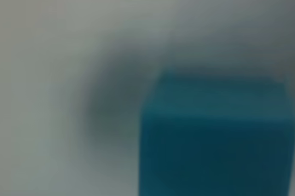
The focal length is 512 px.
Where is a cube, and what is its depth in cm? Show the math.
Location: (215, 166)
Edge pixels: (139, 156), (291, 174)
Span in pixels = sqrt((291 - 139)^2 + (174 - 156)^2) = 153 px
Actual span ≈ 3.9 cm
Depth = focal length * actual span / span in pixels = 512 * 3.9 / 153 = 13.1 cm
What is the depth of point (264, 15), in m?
0.158
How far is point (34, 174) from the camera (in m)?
0.188
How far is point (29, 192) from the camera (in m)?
0.190
